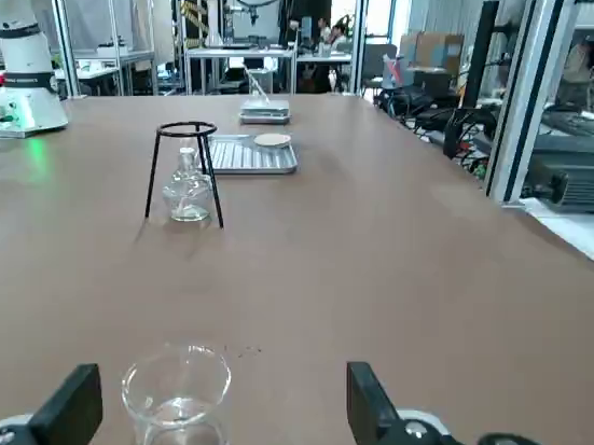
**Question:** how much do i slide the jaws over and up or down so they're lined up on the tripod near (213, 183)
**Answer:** 4.1 centimeters left, then 5.4 centimeters up

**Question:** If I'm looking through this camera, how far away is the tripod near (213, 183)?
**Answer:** 55.5 centimeters

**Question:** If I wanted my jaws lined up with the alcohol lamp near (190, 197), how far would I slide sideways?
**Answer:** 7.5 centimeters left

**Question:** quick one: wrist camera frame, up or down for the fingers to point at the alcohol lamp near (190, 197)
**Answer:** up

